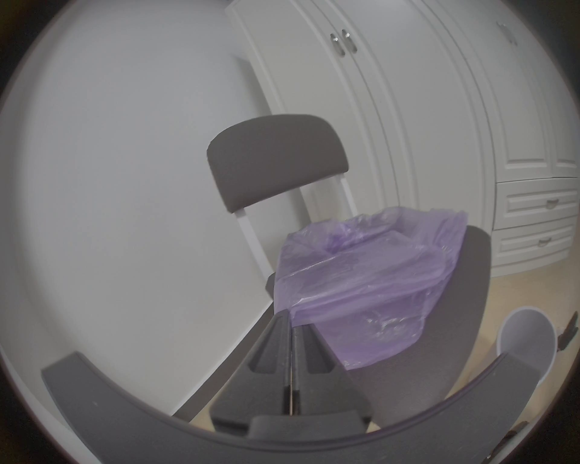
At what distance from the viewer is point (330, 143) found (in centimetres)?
41.6

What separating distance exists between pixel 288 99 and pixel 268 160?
430 mm

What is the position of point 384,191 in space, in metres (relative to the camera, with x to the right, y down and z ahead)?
(0.353, -0.154, 0.520)

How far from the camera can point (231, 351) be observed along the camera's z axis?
0.546 metres

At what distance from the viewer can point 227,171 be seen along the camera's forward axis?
29.9 cm

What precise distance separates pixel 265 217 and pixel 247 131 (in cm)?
48.5

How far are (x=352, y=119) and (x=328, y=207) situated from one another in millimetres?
368

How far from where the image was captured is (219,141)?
0.954ft

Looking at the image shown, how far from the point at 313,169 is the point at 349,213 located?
19.7 centimetres

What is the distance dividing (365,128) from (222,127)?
1.949 ft

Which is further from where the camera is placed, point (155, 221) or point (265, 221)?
point (265, 221)

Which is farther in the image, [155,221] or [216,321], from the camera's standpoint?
[216,321]

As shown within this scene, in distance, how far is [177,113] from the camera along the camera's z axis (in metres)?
0.422

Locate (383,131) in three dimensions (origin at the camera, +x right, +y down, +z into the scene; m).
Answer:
(0.317, -0.343, 0.426)

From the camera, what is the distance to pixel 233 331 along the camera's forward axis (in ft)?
1.909

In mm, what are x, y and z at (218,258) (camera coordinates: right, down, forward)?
(-279, 102, 576)

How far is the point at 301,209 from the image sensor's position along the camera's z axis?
102.4 centimetres

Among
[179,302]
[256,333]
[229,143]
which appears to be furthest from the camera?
[256,333]

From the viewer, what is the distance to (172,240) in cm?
44.1

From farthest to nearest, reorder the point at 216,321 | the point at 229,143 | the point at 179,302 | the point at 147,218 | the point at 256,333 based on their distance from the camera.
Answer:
the point at 256,333 → the point at 216,321 → the point at 179,302 → the point at 147,218 → the point at 229,143

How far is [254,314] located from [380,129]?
0.917 m

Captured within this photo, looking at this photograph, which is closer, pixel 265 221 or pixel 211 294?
pixel 211 294

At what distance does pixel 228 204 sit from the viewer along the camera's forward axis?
0.314 m
